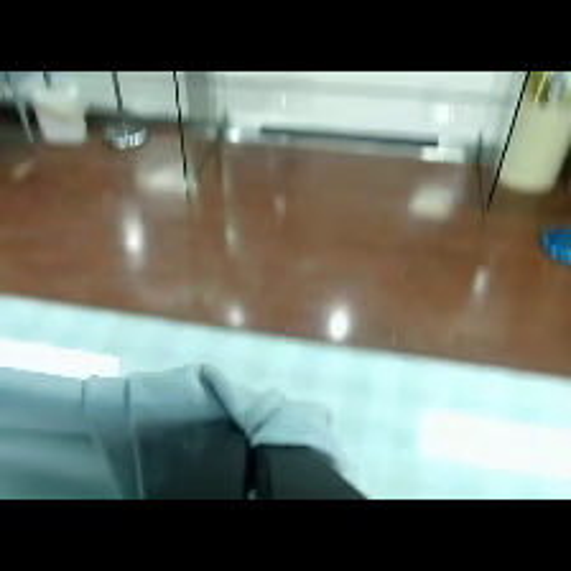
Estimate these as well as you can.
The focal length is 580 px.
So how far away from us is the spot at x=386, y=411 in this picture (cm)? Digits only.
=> 84.9
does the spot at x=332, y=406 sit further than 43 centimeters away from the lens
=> Yes
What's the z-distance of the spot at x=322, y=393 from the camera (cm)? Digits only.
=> 88.2
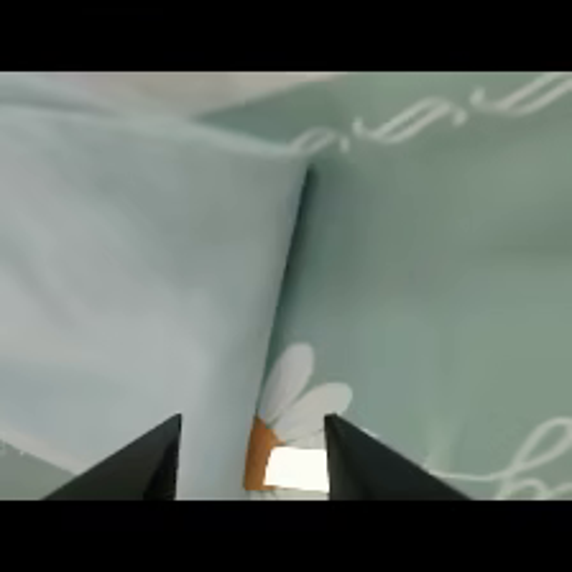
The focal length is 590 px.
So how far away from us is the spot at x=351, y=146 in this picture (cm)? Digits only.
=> 18.5
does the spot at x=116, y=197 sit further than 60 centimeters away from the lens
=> No
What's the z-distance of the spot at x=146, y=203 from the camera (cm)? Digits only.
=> 23.0
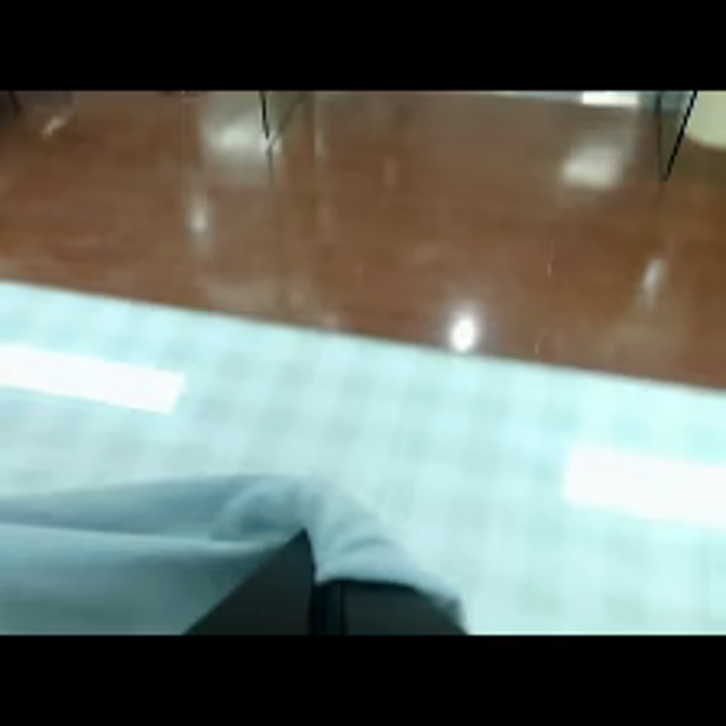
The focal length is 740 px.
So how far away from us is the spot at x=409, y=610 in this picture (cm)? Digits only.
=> 14.1
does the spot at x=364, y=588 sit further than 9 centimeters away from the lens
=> Yes
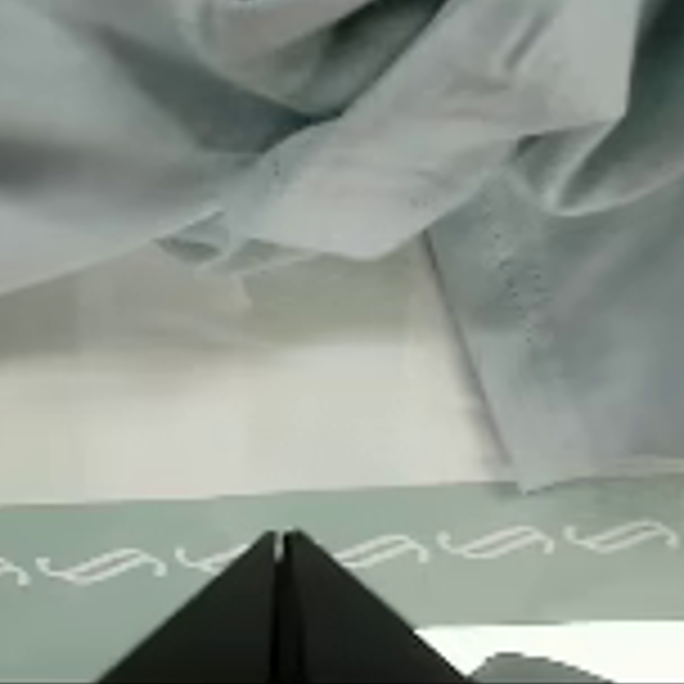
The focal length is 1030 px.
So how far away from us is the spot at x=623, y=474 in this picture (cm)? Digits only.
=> 30.1
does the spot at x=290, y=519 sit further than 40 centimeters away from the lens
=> No
